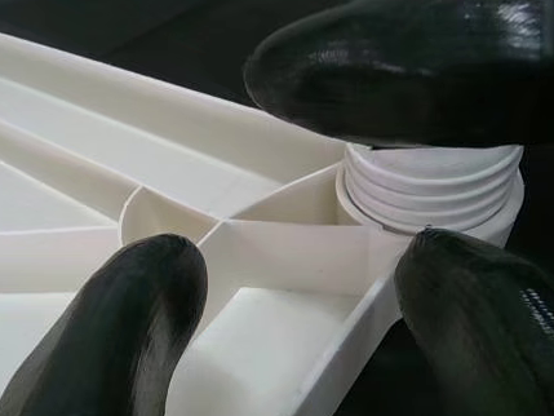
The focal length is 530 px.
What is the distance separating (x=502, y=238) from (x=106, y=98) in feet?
0.621

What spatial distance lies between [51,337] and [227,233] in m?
0.086

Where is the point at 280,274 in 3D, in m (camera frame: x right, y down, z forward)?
(0.001, 0.021, 0.163)

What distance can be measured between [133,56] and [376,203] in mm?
218

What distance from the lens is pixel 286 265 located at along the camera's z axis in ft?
0.524

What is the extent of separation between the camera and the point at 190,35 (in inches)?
12.79

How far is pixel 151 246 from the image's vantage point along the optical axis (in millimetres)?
90

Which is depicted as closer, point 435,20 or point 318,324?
point 435,20

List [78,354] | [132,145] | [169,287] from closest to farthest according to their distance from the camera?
[78,354], [169,287], [132,145]

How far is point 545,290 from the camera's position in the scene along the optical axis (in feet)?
0.228

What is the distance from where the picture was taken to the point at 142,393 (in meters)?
0.065

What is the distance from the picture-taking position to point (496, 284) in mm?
72

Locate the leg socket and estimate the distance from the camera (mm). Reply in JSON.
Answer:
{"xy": [431, 182], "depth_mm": 132}

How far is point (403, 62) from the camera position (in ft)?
0.249

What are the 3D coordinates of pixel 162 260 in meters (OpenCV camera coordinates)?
(-0.019, 0.009, 0.085)

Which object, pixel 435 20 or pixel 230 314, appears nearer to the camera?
pixel 435 20

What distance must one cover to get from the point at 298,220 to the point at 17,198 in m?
0.124

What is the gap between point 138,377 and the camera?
6.4 cm
